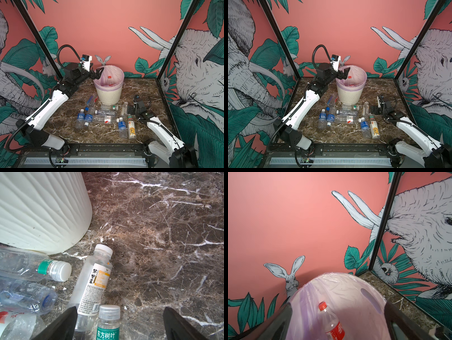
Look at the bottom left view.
The green-label bottle near 109,326 appears at a camera distance of 15.8 cm.
The remaining forward travel before the fingers are even with the white-yellow-label bottle near 92,282 is 7.1 cm.
Aligning the claw with the green-label bottle near 109,326 in the end effector's frame takes 1.6 cm left and 7.8 cm down.
